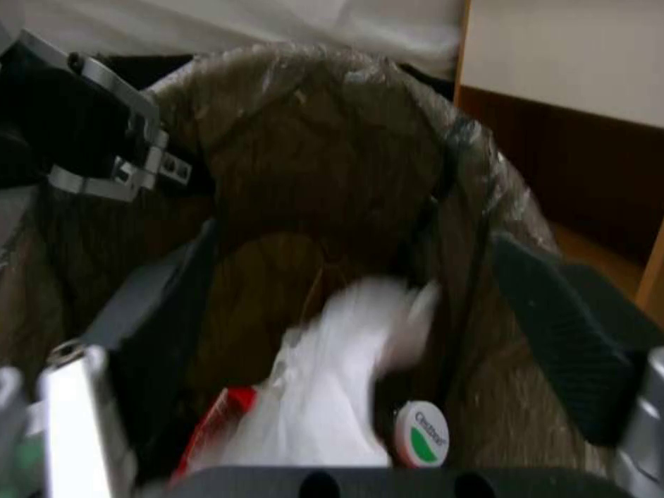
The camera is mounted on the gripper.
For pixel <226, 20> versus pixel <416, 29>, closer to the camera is pixel <226, 20>.
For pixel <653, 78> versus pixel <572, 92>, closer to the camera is pixel <653, 78>.
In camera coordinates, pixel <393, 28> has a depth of 23in.
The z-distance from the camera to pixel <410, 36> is 23in.
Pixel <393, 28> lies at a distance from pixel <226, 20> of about 11in.
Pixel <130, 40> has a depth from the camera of 18in.
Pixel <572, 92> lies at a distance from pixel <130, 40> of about 24in.
